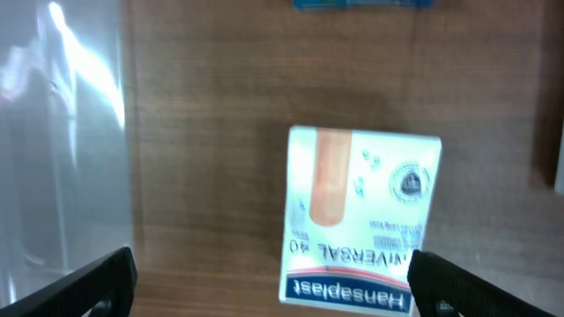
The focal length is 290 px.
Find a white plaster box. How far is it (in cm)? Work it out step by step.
Position in the image: (361, 219)
Edge pixels: (285, 215), (425, 227)
Size in the image = √((425 − 285)² + (227 − 215)²) = 141 px
True size ≈ 7.8 cm
Distance from the camera = focal length × true size / size in the image = 290 × 7.8 / 141 = 16.0 cm
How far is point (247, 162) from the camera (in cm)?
20.4
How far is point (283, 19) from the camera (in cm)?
18.9
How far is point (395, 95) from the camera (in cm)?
18.9
